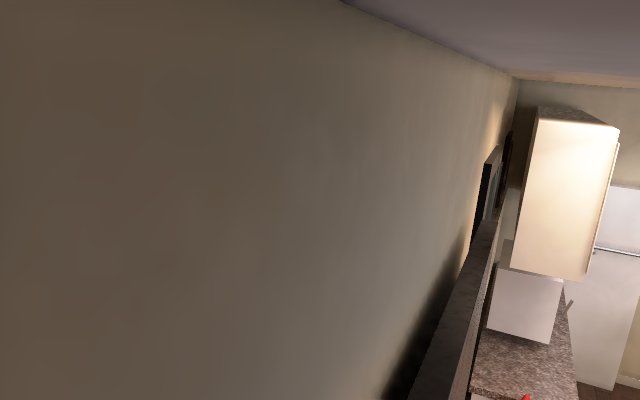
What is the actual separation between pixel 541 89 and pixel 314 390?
14.781 ft

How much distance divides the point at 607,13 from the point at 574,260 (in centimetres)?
247.1

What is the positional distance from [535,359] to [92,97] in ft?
11.416

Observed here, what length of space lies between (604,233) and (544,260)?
2102 millimetres

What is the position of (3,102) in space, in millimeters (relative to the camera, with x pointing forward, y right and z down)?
(148, -98, -30)

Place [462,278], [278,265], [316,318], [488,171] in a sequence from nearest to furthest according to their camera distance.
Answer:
[278,265] < [316,318] < [462,278] < [488,171]

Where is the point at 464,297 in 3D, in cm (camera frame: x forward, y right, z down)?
(114.0, 34.5, 23.3)

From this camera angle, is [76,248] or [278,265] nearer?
[76,248]

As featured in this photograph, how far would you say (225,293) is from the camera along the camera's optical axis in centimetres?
29.0

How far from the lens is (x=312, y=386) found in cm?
47.4

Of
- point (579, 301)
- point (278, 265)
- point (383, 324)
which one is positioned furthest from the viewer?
point (579, 301)

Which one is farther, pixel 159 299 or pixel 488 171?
pixel 488 171

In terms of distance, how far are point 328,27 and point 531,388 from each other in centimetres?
303.0

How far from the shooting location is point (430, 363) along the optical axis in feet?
2.838

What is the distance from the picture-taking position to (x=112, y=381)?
0.214m

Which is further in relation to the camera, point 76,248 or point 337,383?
point 337,383

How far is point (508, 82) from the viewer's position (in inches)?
106.22

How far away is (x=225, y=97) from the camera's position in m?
0.253

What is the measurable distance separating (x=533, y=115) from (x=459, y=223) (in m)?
3.334

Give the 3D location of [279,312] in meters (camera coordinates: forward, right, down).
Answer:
(0.368, -0.031, 0.087)

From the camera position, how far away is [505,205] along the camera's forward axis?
4.670m

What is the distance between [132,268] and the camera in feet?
0.698

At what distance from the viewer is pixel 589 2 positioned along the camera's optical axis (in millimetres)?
293
